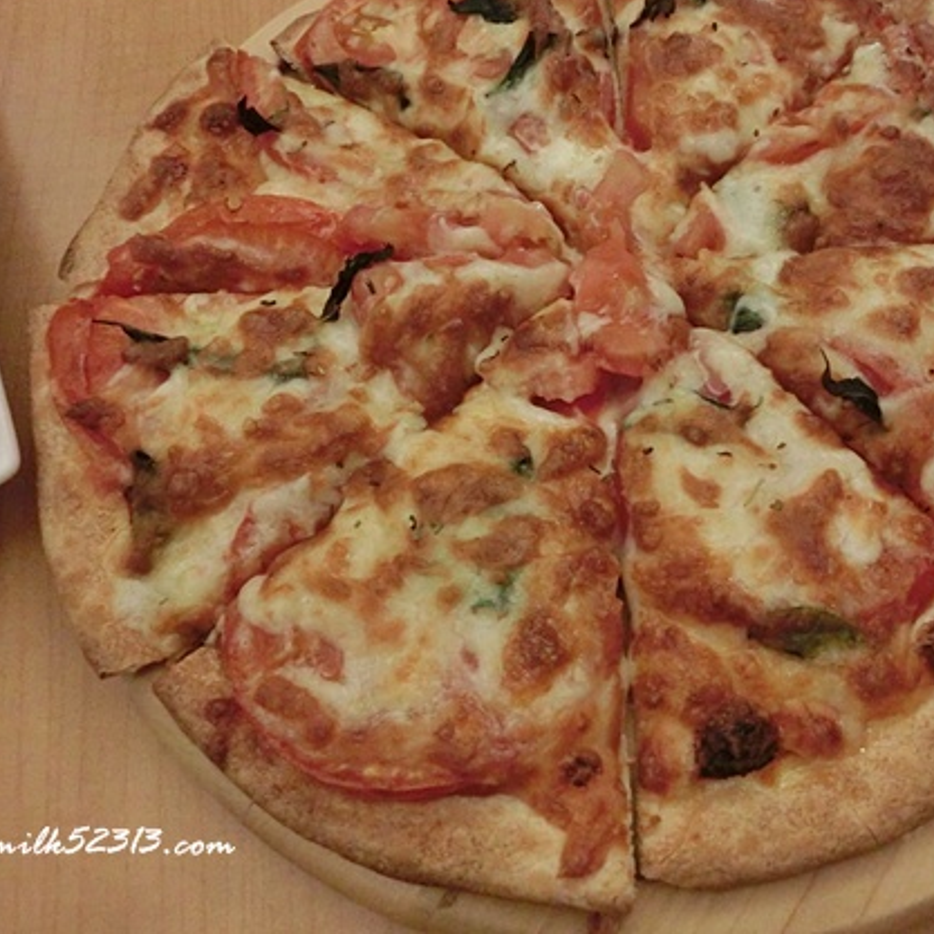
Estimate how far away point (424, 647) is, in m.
0.22
